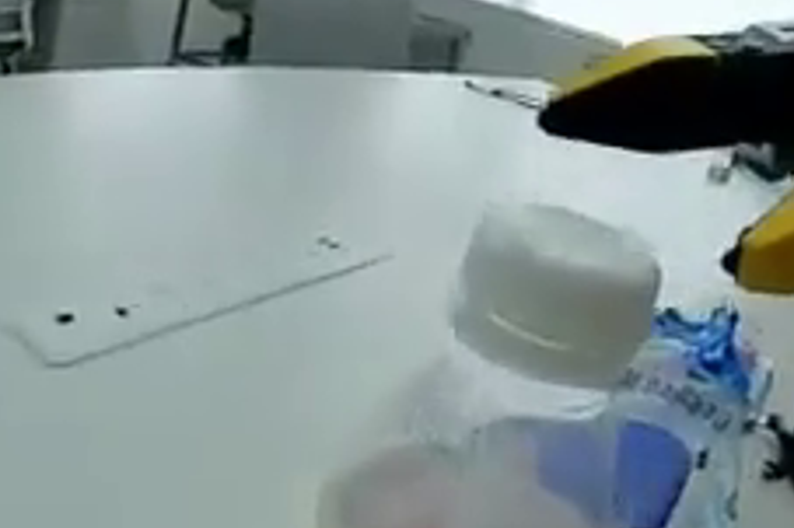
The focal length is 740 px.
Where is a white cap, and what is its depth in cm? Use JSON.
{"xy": [561, 288], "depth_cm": 10.8}
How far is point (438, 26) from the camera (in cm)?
260.0
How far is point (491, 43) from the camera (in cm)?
269.8
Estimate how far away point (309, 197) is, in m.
0.634
